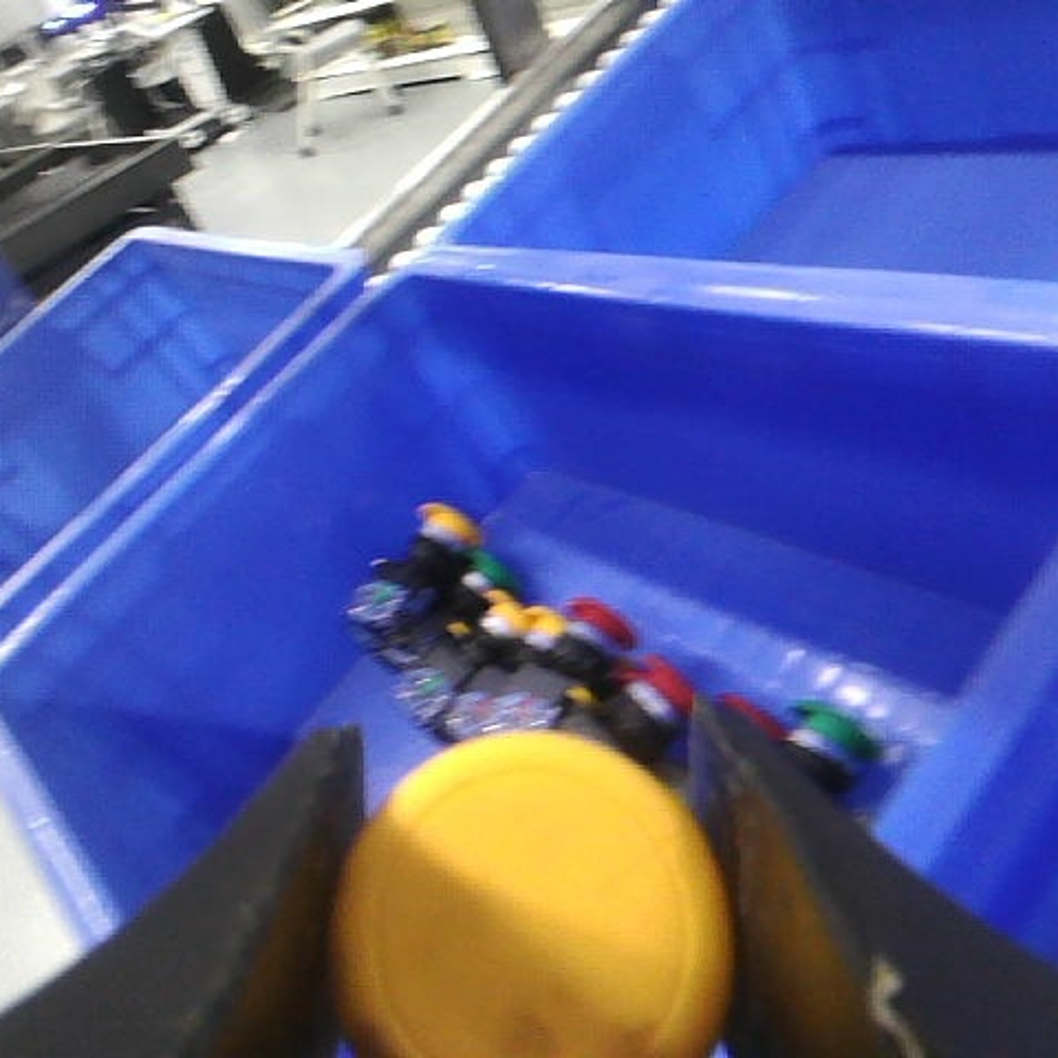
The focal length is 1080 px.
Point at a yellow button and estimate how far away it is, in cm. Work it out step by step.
Location: (536, 909)
Edges: (340, 894), (724, 894)
Span in pixels = 724 - 340 = 384 px
Physical span: about 3.4 cm
Distance = focal length * physical span / span in pixels = 1080 * 3.4 / 384 = 9.6 cm
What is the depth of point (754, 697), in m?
0.482
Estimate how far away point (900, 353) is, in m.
0.367
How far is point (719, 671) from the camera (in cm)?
50.1
